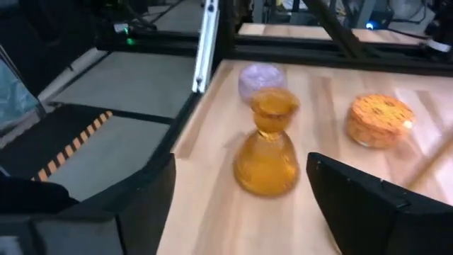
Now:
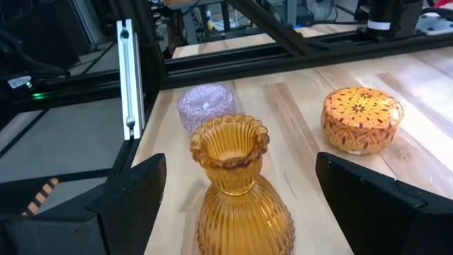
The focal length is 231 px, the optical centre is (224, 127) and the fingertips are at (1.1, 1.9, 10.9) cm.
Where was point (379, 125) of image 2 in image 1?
[389, 128]
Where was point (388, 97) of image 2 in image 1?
[407, 110]
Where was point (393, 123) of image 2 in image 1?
[402, 130]
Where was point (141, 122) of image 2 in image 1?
[207, 81]
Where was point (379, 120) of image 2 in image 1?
[390, 124]
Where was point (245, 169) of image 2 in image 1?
[278, 121]
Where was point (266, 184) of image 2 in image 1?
[289, 142]
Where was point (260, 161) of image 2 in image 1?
[289, 121]
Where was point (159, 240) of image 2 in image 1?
[208, 160]
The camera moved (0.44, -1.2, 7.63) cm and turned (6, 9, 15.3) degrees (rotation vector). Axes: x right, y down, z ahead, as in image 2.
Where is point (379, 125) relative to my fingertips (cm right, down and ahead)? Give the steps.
Match in image 1: (389, 128)
Lens distortion: small
Corrected for the turn = (389, 128) rotated by (-6, -9, -15.3) degrees = (337, 116)
Shift in x = 337 − 379 = -42 px
Pixels from centre = 337 − 224 = 113 px
Depth = (focal length × move right − pixels from centre × move ahead) ÷ shift = (231 × 0.44 − 113 × 7.63) ÷ (-42) = (101.64 − 862.19) ÷ (-42) = -760.55 ÷ (-42) = 18.1 cm
Right of the camera ≈ 12.3 cm
Down from the camera ≈ -0.1 cm
Offset = (right, down, depth) − fingertips = (12.3, -0.1, 18.1) − (1.1, 1.9, 10.9) = (11.2, -2.0, 7.2) cm
Would the fingertips close on that exact spot? no
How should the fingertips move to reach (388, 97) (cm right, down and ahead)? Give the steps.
Match in image 1: (407, 110)
Lens distortion: small
Corrected for the turn = (407, 110) rotated by (-6, -9, -15.3) degrees = (346, 96)
Shift in x = 346 − 388 = -42 px
Pixels from centre = 346 − 224 = 122 px
Depth = (focal length × move right − pixels from centre × move ahead) ÷ shift = (231 × 0.44 − 122 × 7.63) ÷ (-42) = (101.64 − 930.86) ÷ (-42) = -829.22 ÷ (-42) = 19.7 cm
Right of the camera ≈ 14.2 cm
Down from the camera ≈ -2.6 cm
Offset = (right, down, depth) − fingertips = (14.2, -2.6, 19.7) − (1.1, 1.9, 10.9) = (13.1, -4.5, 8.8) cm
Would the fingertips close on that exact spot? no
